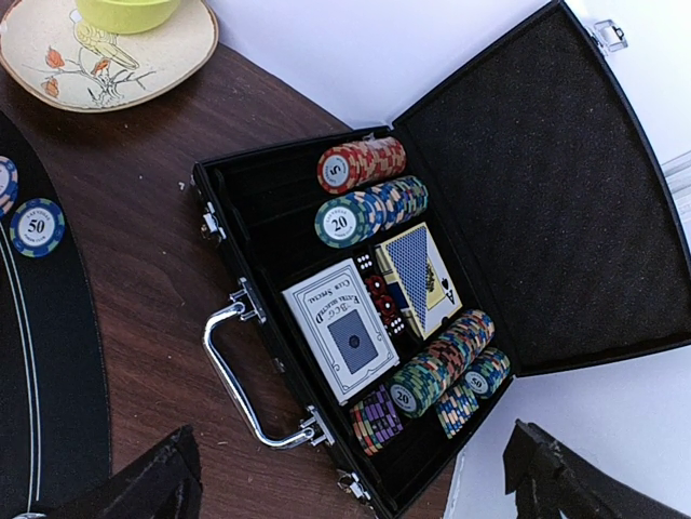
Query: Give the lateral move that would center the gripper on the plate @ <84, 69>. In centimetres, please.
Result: 21.5 cm left
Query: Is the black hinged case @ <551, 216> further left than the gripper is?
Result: no
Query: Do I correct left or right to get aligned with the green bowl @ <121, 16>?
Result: left
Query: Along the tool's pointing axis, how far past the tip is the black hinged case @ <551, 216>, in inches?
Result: 8.3 in
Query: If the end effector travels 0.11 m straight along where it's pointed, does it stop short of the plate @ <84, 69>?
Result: yes
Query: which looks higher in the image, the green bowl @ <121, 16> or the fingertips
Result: the green bowl @ <121, 16>
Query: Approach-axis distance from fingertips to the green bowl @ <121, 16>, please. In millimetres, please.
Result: 201 mm
